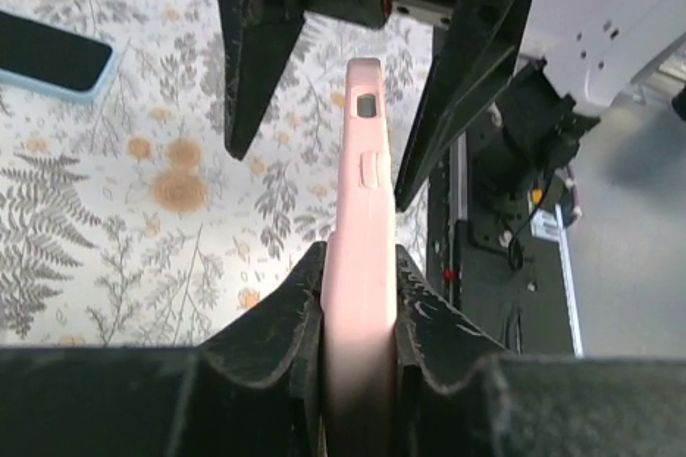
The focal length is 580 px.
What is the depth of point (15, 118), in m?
0.484
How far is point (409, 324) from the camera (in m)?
0.094
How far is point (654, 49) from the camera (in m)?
0.465
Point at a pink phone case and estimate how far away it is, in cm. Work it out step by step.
Location: (357, 299)
Opposite edges: (322, 294), (395, 294)
Apparent size = 395 − 322 = 73 px
Real size ≈ 1.3 cm
Depth = focal length × real size / apparent size = 580 × 1.3 / 73 = 10.3 cm
